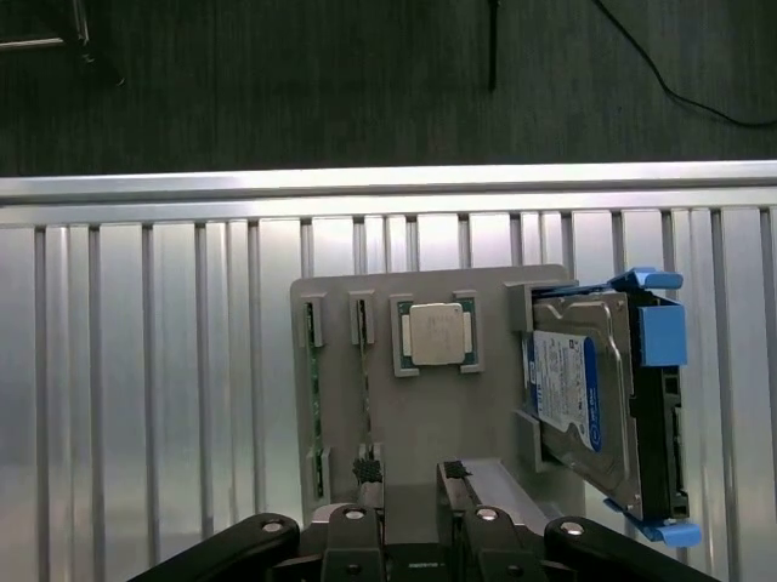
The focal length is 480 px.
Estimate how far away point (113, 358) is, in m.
0.352
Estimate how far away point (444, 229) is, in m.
0.364
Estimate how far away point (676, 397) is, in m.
0.208
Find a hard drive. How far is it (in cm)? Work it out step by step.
Location: (602, 394)
Edge pixels: (604, 292), (608, 495)
Size in pixels = √((608 - 604)² + (495 - 292)²) = 203 px
Physical size ≈ 10.0 cm
Distance = focal length × physical size / size in pixels = 480 × 10.0 / 203 = 23.6 cm
